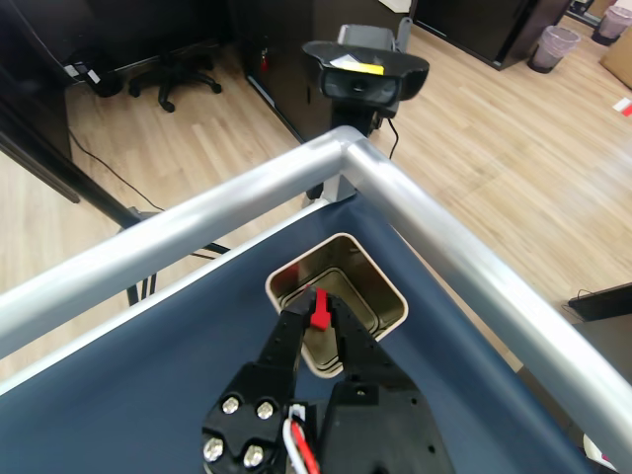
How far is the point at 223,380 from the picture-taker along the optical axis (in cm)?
22.0
